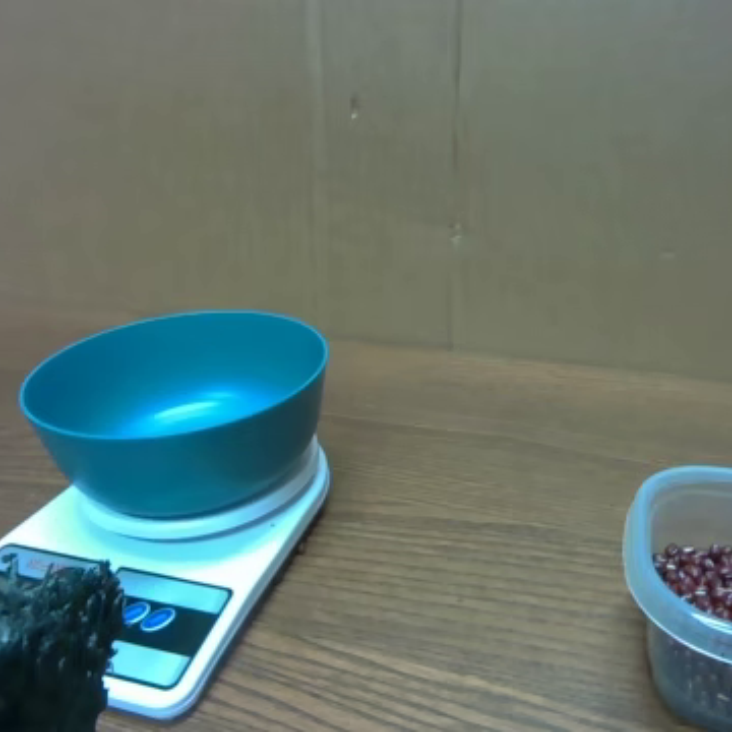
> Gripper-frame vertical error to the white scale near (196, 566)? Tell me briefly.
The gripper should go 167 mm down.
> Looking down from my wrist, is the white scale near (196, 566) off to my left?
Yep
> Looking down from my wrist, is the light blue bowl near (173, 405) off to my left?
Yep
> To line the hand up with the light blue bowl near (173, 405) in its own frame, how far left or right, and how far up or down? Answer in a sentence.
It's 185 mm left and 141 mm down in the gripper's frame.
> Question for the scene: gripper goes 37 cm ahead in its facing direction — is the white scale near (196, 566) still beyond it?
Nope
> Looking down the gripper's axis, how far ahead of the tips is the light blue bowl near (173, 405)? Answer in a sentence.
The remaining forward travel before the fingers are even with the light blue bowl near (173, 405) is 322 mm.
